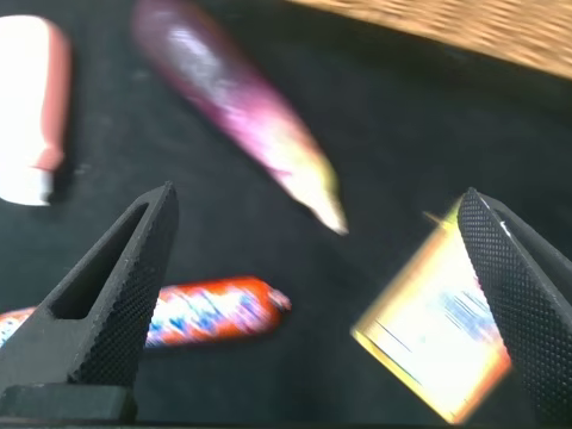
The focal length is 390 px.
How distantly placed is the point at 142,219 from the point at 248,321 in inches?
4.22

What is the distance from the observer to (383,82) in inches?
8.79

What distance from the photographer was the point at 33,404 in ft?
0.208

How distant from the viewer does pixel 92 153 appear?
24.8 centimetres

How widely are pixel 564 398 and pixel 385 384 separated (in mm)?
141

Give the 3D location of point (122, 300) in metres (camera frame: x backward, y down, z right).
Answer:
(-0.087, 0.020, -0.037)

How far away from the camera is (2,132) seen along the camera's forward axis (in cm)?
23.1

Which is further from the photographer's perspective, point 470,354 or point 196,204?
point 196,204

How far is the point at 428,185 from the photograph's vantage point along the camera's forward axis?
0.696 ft

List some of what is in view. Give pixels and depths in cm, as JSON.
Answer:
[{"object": "sausage", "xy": [209, 311], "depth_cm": 19.9}, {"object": "box", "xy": [442, 328], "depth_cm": 18.5}]

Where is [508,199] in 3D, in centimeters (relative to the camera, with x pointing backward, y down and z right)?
(-20.4, -0.8, 11.8)

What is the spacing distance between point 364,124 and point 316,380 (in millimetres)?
146

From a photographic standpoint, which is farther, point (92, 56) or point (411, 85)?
point (92, 56)

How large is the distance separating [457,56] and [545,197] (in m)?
0.092

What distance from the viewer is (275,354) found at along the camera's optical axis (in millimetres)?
216

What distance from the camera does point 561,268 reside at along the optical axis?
0.295 feet

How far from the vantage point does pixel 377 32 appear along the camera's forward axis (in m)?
0.228

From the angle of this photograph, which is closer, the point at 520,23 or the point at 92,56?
the point at 520,23
